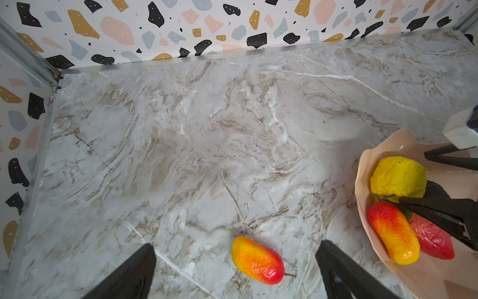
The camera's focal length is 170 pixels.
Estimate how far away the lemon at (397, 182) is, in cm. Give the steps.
Physical size ≈ 6.6 cm
Opposite edges: (392, 201), (405, 158)
Size in the image = √((405 - 392)² + (201 - 158)²) = 45 px
Distance = focal length × physical size / size in the image = 170 × 6.6 / 45 = 24.9 cm
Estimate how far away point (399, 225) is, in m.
0.24
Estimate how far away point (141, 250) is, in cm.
8.7
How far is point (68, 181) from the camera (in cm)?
30.8
